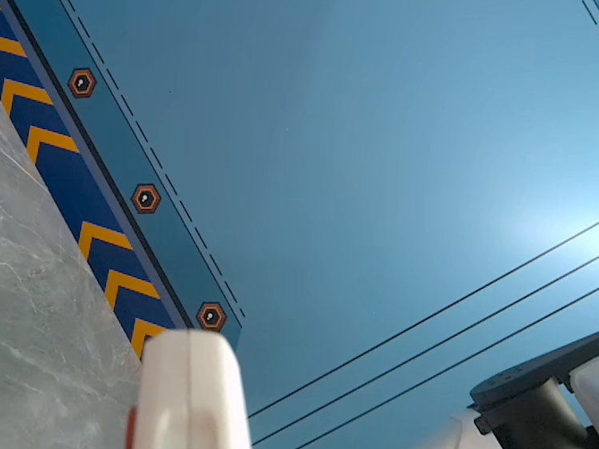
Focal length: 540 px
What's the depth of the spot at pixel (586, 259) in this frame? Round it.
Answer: Approx. 0.81 m
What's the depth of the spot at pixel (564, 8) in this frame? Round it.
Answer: Approx. 0.79 m
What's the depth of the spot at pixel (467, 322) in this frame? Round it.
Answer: Approx. 0.81 m
